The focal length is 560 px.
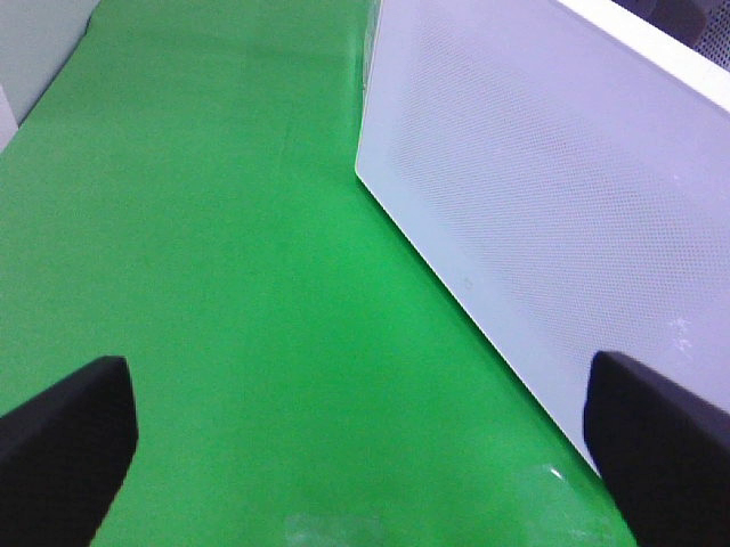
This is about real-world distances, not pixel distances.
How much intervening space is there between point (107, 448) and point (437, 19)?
344 millimetres

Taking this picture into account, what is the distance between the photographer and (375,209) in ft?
1.698

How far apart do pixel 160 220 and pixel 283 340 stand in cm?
16.4

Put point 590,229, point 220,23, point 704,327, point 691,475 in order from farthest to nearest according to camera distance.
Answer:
point 220,23
point 590,229
point 704,327
point 691,475

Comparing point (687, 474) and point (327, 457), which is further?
point (327, 457)

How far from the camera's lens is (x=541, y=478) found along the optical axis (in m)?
0.365

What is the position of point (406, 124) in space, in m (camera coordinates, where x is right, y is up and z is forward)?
(0.034, 0.098, 0.443)

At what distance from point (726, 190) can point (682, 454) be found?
19.3 cm

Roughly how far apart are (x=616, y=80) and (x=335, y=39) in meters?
0.504

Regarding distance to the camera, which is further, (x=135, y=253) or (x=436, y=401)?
(x=135, y=253)

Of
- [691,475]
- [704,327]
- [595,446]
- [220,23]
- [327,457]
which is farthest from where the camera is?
[220,23]

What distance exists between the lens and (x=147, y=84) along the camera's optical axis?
61.8cm

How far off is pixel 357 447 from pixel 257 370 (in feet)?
0.291

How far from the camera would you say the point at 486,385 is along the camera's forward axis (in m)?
0.405

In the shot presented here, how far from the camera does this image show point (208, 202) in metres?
0.506

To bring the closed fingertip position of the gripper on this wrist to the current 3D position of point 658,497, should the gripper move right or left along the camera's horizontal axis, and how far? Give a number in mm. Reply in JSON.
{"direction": "right", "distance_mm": 51}

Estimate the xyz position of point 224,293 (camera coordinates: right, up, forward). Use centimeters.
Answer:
(-10.9, -3.5, 44.2)

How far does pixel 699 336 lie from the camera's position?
0.275 meters

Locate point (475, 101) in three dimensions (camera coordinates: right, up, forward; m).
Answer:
(0.072, 0.094, 0.362)

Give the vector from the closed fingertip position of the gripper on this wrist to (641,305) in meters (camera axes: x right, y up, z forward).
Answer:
(0.147, 0.002, 0.178)

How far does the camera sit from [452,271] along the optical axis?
1.455ft

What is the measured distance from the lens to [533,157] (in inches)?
13.13

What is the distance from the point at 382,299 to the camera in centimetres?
44.9

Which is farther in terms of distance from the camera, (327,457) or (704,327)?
(327,457)

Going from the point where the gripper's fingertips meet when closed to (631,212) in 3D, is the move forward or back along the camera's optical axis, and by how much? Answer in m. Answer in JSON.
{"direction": "forward", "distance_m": 0.166}

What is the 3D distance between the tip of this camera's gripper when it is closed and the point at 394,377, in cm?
29.1

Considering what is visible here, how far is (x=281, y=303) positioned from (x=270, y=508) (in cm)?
15.1
